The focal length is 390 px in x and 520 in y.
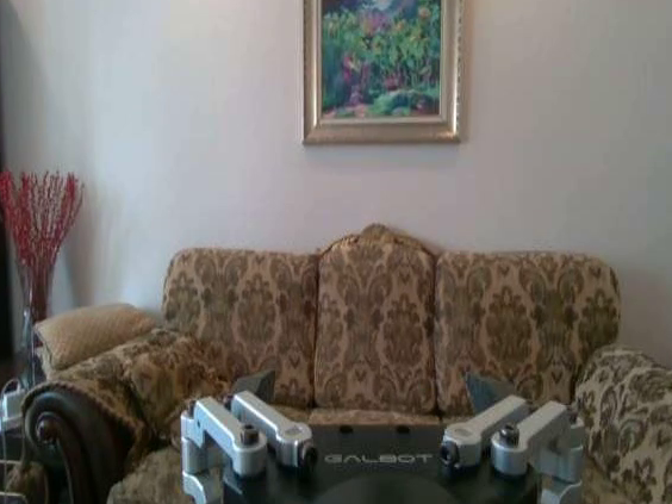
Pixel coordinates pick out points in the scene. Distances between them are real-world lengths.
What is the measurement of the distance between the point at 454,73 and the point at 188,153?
1447 mm

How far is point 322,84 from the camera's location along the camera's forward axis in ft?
6.641

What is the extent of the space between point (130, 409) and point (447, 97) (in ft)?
5.638

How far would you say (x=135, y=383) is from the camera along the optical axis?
55.25 inches

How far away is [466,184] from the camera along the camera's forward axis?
1955mm

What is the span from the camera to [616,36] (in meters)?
1.825

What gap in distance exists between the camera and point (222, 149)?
6.988 ft

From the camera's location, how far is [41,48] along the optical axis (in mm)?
2246

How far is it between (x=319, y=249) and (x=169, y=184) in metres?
0.901

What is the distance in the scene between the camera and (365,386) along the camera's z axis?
5.547 ft

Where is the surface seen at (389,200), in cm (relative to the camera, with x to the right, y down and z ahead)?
(27.5, -20.1, 201.4)

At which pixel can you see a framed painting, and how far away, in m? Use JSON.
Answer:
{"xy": [380, 55], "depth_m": 1.975}

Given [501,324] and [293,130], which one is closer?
[501,324]

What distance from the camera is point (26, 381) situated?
189.4 cm

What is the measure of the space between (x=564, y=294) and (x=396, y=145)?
36.95 inches

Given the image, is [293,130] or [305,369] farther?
[293,130]

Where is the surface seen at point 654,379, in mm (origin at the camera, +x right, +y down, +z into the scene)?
(1077, 324, 1273)

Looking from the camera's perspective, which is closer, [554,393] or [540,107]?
[554,393]
